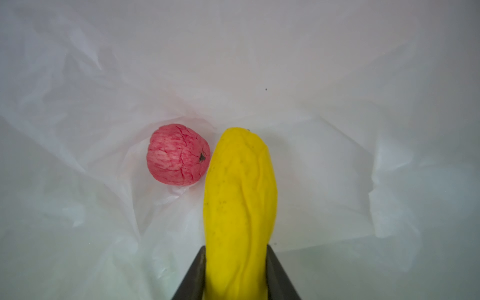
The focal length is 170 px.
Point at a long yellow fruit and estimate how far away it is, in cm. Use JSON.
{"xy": [240, 184], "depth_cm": 8.7}
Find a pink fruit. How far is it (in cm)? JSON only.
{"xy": [179, 150], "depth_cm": 17.7}
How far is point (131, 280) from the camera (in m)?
0.172
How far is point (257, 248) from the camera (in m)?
0.078
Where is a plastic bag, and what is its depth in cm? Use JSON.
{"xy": [102, 245], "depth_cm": 19.7}
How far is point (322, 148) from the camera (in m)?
0.201
